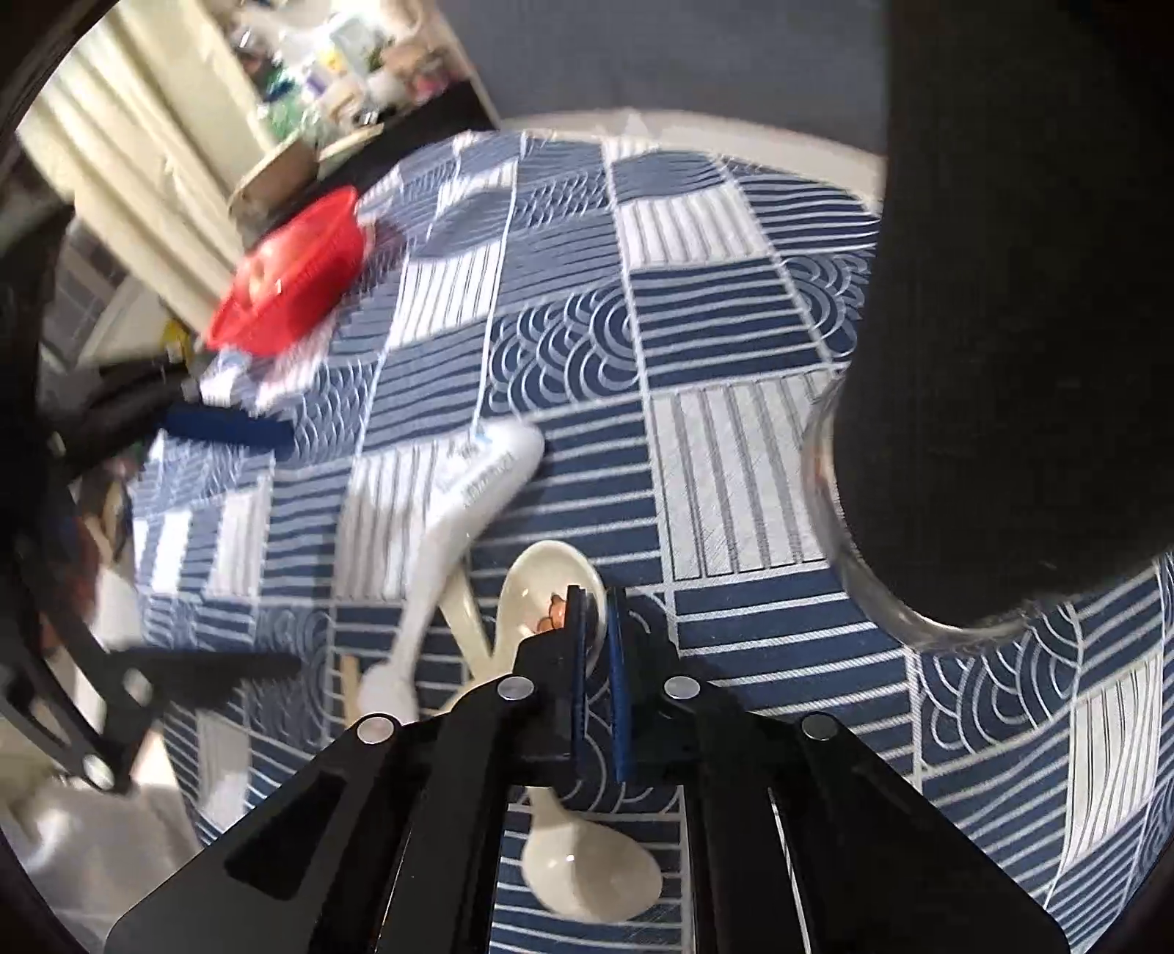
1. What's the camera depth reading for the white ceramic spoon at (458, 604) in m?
0.156m
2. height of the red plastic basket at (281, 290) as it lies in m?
0.071m
